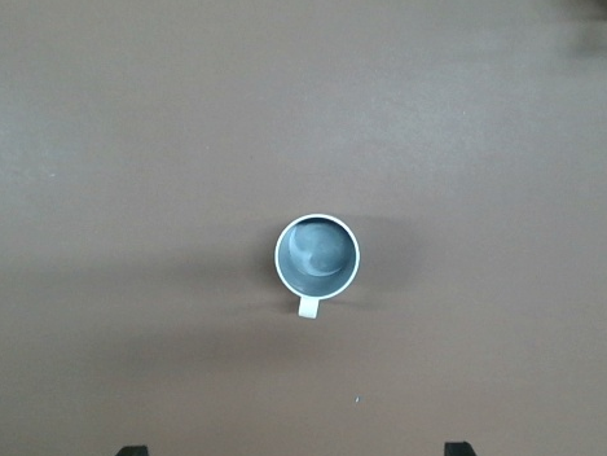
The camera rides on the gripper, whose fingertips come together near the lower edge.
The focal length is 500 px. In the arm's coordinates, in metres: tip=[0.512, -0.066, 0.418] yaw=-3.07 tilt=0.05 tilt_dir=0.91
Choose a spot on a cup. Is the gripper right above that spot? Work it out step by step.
Cup: pixel (316, 253)
Where the gripper would land: (332, 264)
Error right in the picture ≈ -0.018 m
Error up in the picture ≈ 0.012 m
Picture right, in the arm's axes = (cos(yaw), sin(yaw)) = (cos(-3.07), sin(-3.07)) = (-0.997, -0.072)
Picture up, in the arm's axes = (-sin(yaw), cos(yaw)) = (0.072, -0.997)
Move = error right × picture right + error up × picture up = -0.018 × (-0.997, -0.072) + 0.012 × (0.072, -0.997) = (0.019, -0.011) m
New position = tip + move = (0.512, -0.066) + (0.019, -0.011) = (0.531, -0.077) m
Length of the move = √(0.019² + (-0.011)²) = 0.022 m
Lined up (within 0.02 m)? 0.022 ≥ 0.02, so no
